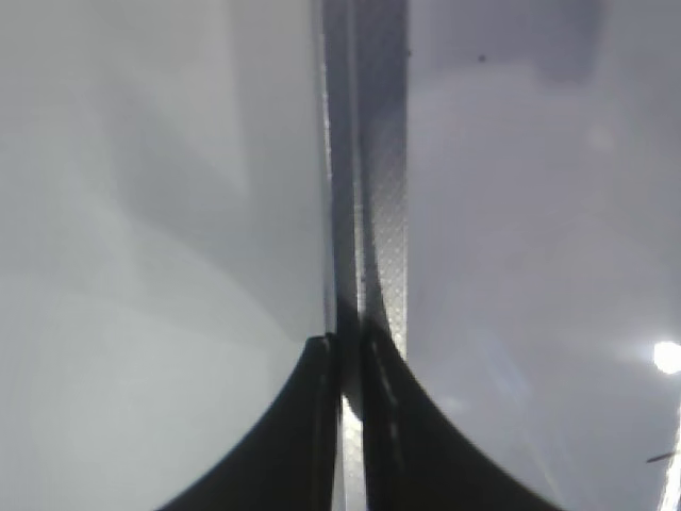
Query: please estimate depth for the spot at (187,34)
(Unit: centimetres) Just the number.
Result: 13.2
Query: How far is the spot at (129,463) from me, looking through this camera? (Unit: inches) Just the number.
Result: 7.0
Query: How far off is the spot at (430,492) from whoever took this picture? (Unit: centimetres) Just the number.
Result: 6.4
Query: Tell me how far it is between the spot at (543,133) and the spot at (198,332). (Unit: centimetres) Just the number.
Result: 12.2
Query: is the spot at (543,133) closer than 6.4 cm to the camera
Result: No
